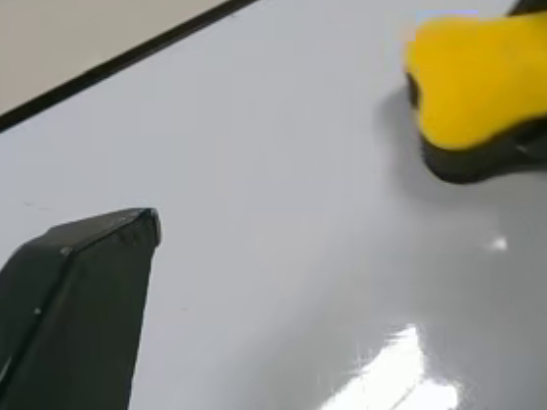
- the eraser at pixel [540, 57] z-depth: 17.6 cm.
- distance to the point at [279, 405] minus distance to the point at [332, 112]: -4.3 cm.
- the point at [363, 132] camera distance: 19.4 cm.
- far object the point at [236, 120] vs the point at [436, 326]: The point at [236, 120].
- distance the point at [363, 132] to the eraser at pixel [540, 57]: 4.7 cm.
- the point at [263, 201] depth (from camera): 18.2 cm.
